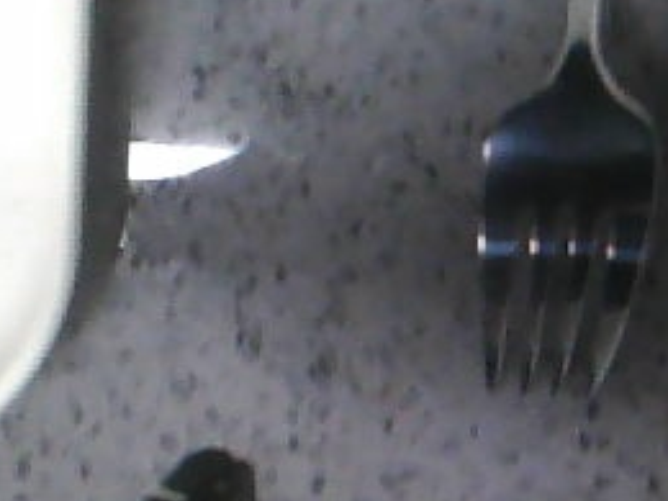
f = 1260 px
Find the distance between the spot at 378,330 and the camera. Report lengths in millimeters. approximately 190 mm
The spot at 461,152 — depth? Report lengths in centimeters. approximately 18.3 cm
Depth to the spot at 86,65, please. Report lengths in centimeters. approximately 17.7 cm
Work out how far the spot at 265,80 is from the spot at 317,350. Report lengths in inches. approximately 1.6 in
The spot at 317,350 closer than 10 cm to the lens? no
